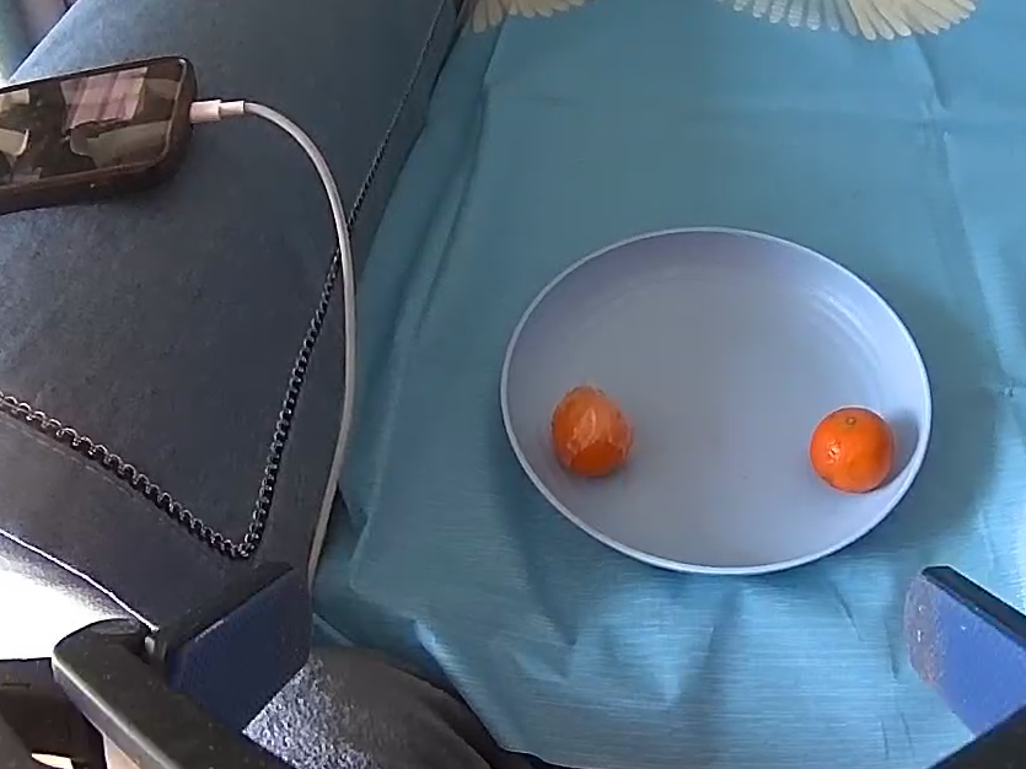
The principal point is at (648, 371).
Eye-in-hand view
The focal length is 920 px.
<question>Tell me the coordinates of the phone in the camera's frame of reference, where the axes are x right, y up, z backward, in cm.</question>
<answer>(-24.5, 8.7, -31.6)</answer>
